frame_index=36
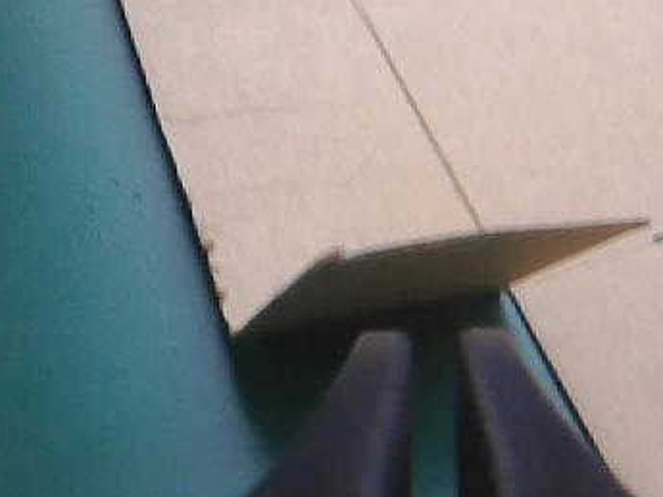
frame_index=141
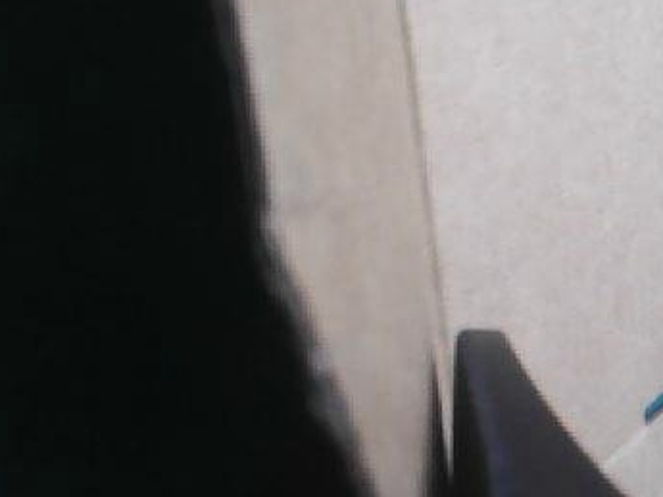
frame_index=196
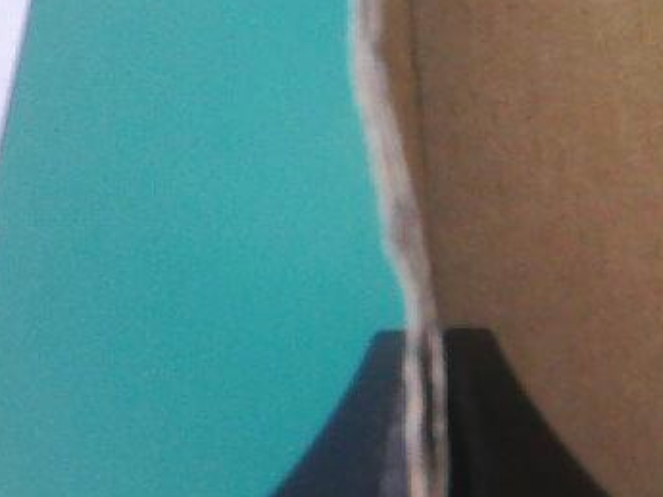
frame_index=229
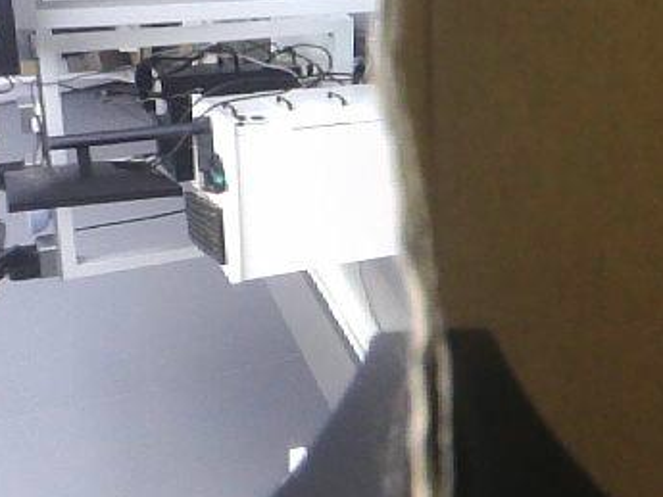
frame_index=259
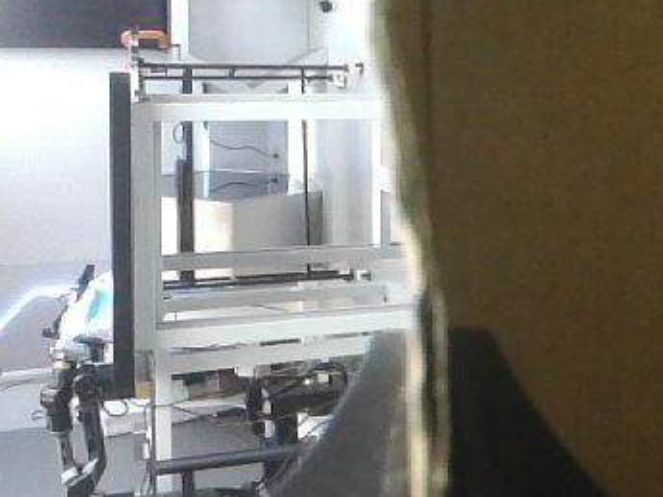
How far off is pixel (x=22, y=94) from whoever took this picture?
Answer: From where the picture was taken, pixel (x=22, y=94) is about 513.5 centimetres away.
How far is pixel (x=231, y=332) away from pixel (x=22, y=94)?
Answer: The vector from pixel (x=231, y=332) to pixel (x=22, y=94) has a length of 261.3 centimetres.
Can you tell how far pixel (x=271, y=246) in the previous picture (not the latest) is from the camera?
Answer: The estimated depth of pixel (x=271, y=246) in the previous picture (not the latest) from the camera is 292.7 centimetres.
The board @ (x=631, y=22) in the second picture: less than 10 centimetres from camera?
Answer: no
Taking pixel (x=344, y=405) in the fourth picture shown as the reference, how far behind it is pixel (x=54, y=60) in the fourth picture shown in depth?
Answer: With pixel (x=344, y=405) in the fourth picture shown set to zero depth, pixel (x=54, y=60) in the fourth picture shown sits at 295.9 centimetres.
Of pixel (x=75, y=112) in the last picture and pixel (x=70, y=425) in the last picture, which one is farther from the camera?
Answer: From the camera's viewpoint, the farther of pixel (x=70, y=425) in the last picture and pixel (x=75, y=112) in the last picture is pixel (x=75, y=112) in the last picture.
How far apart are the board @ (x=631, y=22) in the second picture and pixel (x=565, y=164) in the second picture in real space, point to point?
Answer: The distance separating the board @ (x=631, y=22) in the second picture and pixel (x=565, y=164) in the second picture is roughly 3.7 centimetres.
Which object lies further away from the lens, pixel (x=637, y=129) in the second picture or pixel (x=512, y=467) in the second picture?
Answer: Of pixel (x=637, y=129) in the second picture and pixel (x=512, y=467) in the second picture, the one sitting further away is pixel (x=637, y=129) in the second picture.
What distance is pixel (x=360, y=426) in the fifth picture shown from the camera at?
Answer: The depth at pixel (x=360, y=426) in the fifth picture shown is 9.4 centimetres.
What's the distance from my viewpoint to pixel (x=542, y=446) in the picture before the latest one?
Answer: Pixel (x=542, y=446) in the picture before the latest one lies at roughly 8.9 centimetres from the camera.
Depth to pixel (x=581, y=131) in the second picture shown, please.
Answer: The camera is separated from pixel (x=581, y=131) in the second picture shown by 18.6 centimetres.
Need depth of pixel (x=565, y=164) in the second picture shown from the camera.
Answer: Pixel (x=565, y=164) in the second picture shown sits 18.4 centimetres from the camera.
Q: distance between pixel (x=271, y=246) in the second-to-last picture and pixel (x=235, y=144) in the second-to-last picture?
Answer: Taking depth into account, pixel (x=271, y=246) in the second-to-last picture and pixel (x=235, y=144) in the second-to-last picture are 33.4 centimetres apart.
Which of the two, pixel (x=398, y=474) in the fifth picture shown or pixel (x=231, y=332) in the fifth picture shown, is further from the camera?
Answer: Between pixel (x=398, y=474) in the fifth picture shown and pixel (x=231, y=332) in the fifth picture shown, the greater distance from the camera belongs to pixel (x=231, y=332) in the fifth picture shown.
